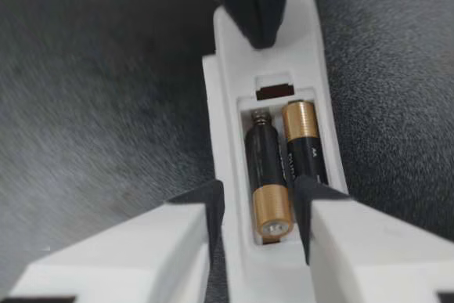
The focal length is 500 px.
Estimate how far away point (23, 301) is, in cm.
6.2
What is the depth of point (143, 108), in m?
0.24
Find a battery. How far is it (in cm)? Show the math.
Location: (268, 185)
Edges: (249, 177), (283, 172)
Apparent size = √((283 − 249)² + (177 − 172)²) = 34 px
Real size ≈ 1.4 cm
Depth = focal length × real size ÷ apparent size = 500 × 1.4 ÷ 34 = 20.6 cm
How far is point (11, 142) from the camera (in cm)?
24.1
